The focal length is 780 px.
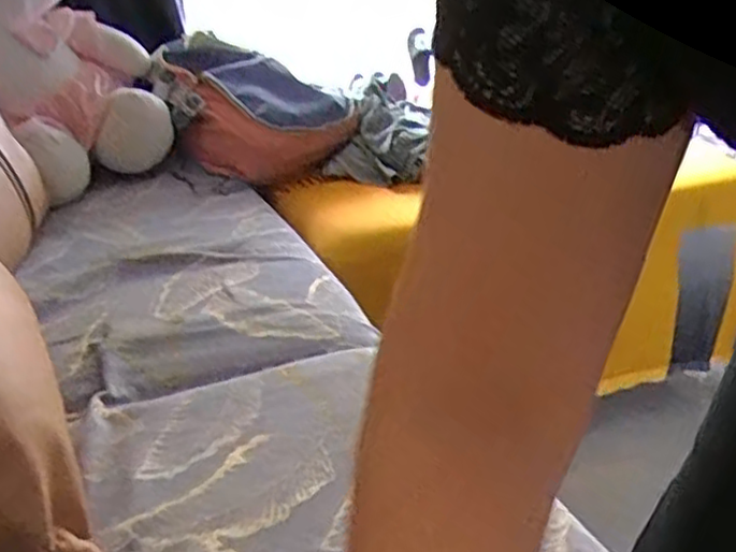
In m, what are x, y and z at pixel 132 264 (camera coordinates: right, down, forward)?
(-0.304, -0.015, 1.006)

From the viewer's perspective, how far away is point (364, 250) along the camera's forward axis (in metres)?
1.194

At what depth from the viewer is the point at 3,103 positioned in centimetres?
98.2

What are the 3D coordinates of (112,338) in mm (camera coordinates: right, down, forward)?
(-285, 70, 868)

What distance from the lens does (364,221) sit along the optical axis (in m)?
1.228

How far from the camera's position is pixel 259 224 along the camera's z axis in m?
1.142

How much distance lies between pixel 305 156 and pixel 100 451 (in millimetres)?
746

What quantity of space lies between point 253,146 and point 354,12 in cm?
35.3

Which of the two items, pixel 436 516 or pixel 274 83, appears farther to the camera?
pixel 274 83

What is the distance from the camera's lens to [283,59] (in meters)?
1.380

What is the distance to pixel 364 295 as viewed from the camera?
116.6 cm

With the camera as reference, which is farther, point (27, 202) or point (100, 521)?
point (27, 202)

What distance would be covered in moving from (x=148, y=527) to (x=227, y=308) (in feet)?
1.141

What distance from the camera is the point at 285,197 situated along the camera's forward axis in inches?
50.56

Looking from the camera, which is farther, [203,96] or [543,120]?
[203,96]

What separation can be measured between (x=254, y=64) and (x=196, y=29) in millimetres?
121

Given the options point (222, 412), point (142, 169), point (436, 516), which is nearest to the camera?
point (436, 516)

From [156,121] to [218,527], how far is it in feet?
2.594

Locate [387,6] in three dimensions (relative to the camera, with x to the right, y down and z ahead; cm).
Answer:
(3.7, -51.4, 148.9)

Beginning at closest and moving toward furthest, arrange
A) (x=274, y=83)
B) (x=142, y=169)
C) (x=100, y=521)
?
(x=100, y=521), (x=142, y=169), (x=274, y=83)

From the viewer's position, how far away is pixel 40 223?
100.0cm

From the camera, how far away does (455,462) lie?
312 millimetres

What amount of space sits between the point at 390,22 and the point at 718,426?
1.101 metres
